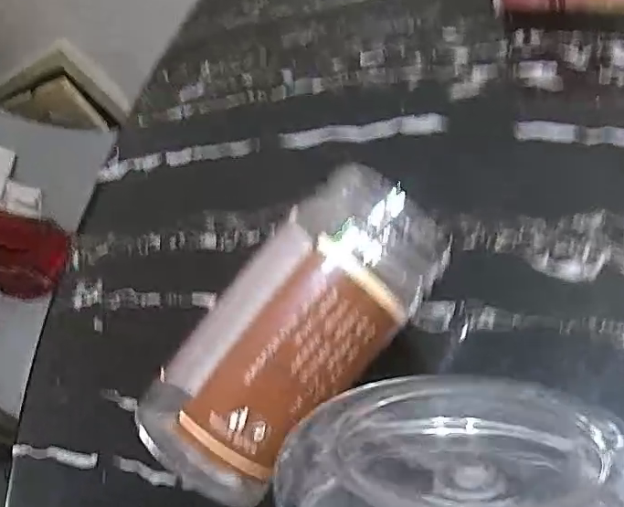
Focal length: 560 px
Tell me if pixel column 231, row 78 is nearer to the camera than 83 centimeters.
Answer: yes
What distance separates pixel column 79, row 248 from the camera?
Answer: Looks like 35.6 centimeters.
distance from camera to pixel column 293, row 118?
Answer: That's 31.9 centimeters.
